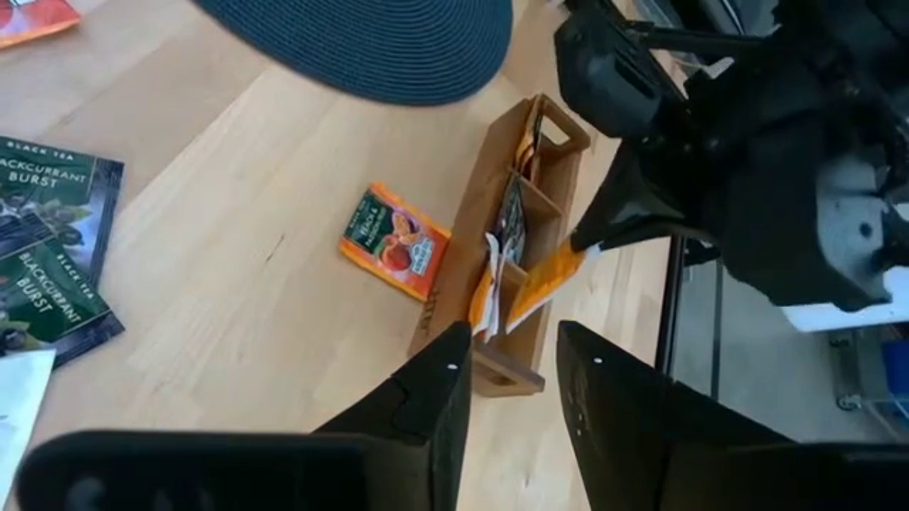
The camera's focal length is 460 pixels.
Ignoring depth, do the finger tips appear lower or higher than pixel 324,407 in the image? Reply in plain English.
In the image, the finger tips appear higher than pixel 324,407.
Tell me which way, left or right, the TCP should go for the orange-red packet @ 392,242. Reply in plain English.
Left, I think.
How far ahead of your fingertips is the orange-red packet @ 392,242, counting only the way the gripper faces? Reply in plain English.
The orange-red packet @ 392,242 is 221 mm ahead.
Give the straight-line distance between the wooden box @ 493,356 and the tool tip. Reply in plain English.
Distance is 178 mm.
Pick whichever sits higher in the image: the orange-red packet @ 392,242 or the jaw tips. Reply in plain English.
In the image, the orange-red packet @ 392,242 appears higher than the jaw tips.
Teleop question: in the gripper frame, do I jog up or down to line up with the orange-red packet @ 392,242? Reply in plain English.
You'd move down.
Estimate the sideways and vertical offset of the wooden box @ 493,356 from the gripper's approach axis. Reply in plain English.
It's 10 mm to the right and 97 mm down.
